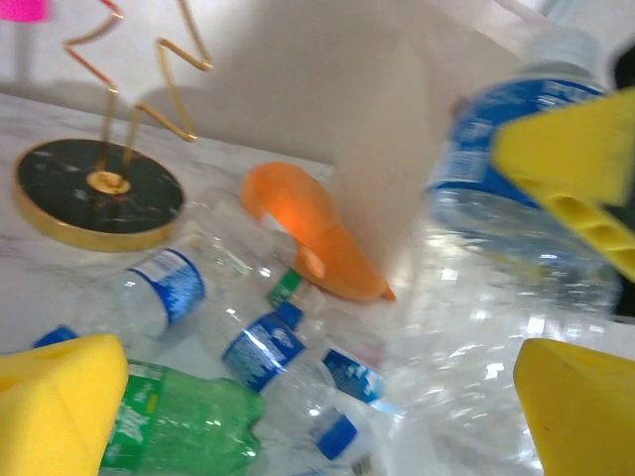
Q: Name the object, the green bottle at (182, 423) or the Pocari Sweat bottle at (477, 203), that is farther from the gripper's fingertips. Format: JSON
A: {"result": "green bottle"}
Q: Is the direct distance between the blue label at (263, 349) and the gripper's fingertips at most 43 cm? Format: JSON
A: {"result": true}
